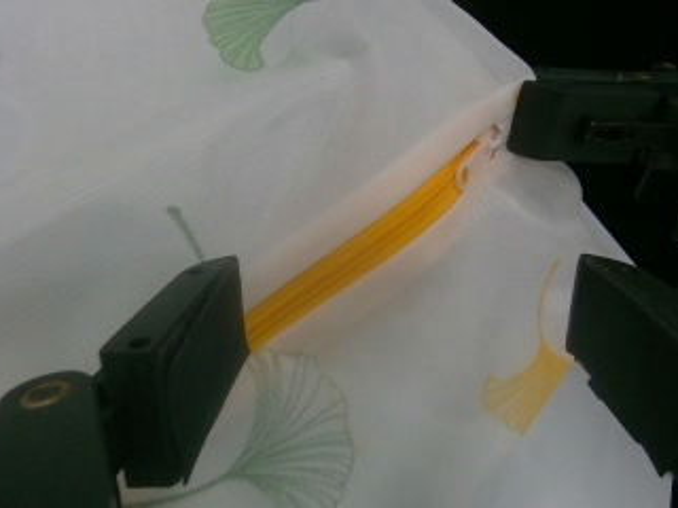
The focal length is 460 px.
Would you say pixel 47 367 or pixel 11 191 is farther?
pixel 11 191

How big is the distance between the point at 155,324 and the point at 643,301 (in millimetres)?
78

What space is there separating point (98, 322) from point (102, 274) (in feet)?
0.036

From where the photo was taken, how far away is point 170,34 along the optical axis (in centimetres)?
17.1

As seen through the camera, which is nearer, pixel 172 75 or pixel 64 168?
pixel 64 168

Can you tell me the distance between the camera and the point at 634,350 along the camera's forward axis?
0.072m

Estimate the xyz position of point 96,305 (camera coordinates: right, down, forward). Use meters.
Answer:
(-0.052, 0.011, 0.101)

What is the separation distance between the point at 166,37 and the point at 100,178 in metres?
0.073

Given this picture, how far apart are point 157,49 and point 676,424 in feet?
0.596

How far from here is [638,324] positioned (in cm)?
7.1

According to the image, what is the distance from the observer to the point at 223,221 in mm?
120

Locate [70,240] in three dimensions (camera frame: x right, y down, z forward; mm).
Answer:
(-59, -3, 104)

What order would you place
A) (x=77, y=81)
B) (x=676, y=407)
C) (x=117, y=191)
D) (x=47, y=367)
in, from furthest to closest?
(x=77, y=81) → (x=117, y=191) → (x=47, y=367) → (x=676, y=407)

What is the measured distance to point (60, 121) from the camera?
137mm

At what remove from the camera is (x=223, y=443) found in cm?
10.9

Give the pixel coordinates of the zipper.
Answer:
(369, 255)

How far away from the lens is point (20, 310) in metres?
0.101

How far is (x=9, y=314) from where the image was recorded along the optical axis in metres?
0.100
